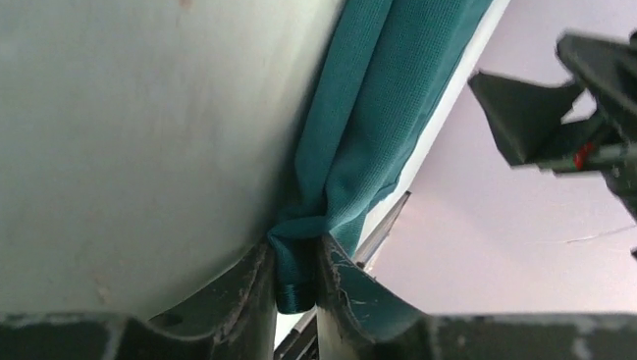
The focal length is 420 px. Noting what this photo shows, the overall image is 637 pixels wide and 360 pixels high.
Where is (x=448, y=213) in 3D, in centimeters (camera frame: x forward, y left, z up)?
(68.0, -20.4, -5.3)

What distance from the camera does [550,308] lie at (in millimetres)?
654

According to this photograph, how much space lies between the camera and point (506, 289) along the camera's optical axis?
0.675m

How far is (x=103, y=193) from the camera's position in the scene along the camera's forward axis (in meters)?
0.061

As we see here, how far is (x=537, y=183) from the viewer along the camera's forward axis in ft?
2.011

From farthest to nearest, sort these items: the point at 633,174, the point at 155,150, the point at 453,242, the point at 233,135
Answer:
the point at 453,242 > the point at 633,174 > the point at 233,135 > the point at 155,150

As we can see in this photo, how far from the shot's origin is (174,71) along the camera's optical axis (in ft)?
0.208

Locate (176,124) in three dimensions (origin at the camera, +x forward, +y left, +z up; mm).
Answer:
(70, 24, 9)

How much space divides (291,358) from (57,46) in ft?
1.192

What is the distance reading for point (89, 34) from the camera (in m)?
0.048

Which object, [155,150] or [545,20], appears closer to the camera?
[155,150]

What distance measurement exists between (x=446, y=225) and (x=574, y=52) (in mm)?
470

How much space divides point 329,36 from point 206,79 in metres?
0.052

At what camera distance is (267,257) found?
0.126m

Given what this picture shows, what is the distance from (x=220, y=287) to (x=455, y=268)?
669 millimetres

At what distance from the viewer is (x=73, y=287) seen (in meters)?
0.064

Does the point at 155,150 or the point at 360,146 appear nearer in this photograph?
the point at 155,150

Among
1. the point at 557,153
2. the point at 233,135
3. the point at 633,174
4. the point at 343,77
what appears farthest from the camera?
the point at 557,153

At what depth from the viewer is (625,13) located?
0.518 m

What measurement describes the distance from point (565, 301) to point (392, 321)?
0.689m

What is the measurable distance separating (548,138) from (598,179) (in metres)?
0.310

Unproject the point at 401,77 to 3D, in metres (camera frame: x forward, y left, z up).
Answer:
(0.135, -0.026, 0.032)

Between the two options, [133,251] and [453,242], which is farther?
[453,242]
